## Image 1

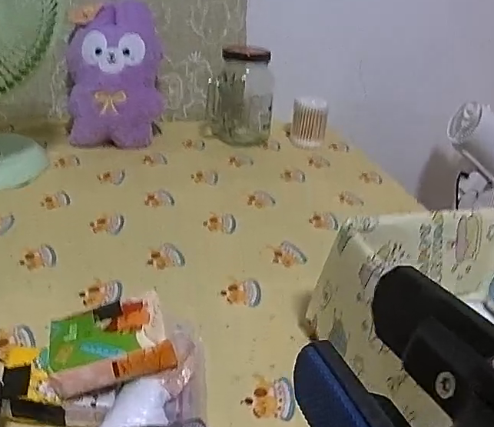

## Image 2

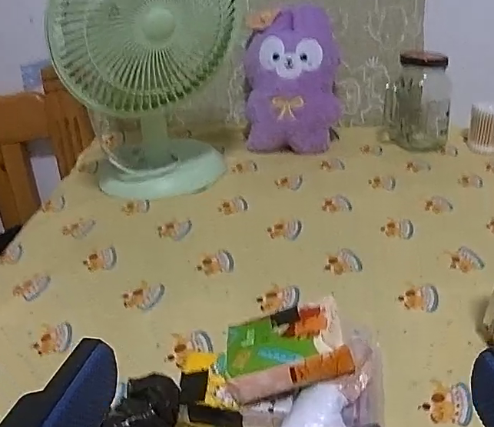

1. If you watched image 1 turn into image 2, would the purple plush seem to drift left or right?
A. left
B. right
B
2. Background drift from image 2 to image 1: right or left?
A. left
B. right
A
